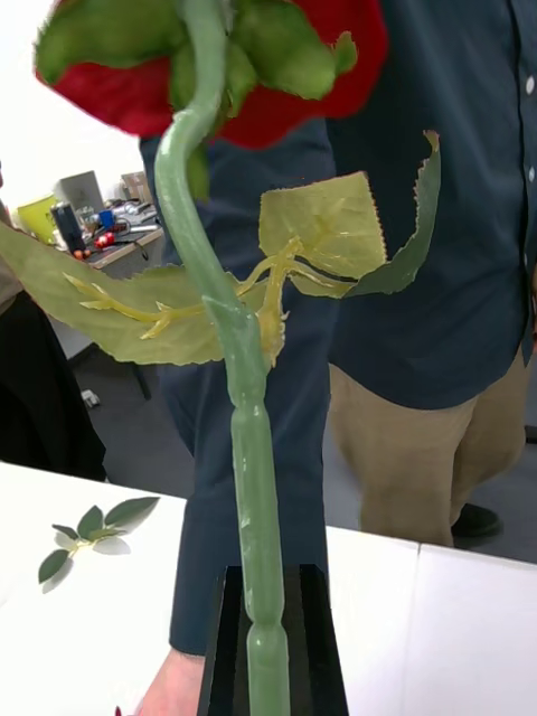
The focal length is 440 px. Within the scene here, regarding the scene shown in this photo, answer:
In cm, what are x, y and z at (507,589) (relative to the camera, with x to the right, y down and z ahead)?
(22.7, 21.4, 40.5)

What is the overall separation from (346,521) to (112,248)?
1.486 metres

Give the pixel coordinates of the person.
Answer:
[446,223]

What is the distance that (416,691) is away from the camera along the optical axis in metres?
0.352

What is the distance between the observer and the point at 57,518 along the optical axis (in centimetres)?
59.5

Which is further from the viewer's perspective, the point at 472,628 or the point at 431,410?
the point at 431,410

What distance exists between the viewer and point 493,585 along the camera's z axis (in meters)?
0.409

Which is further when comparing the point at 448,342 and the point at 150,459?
the point at 150,459

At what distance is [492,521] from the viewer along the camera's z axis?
124.3cm

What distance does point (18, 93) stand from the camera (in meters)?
2.206

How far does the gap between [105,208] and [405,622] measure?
2695 mm

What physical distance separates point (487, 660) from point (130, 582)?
14.10 inches

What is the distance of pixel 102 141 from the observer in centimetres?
266.8

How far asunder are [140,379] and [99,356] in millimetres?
682

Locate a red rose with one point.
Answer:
(241, 424)

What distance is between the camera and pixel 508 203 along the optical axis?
1.219 feet

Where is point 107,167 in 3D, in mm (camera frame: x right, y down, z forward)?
(-966, -1200, 2724)

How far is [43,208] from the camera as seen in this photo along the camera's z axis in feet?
7.284

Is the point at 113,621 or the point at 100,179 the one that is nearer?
the point at 113,621
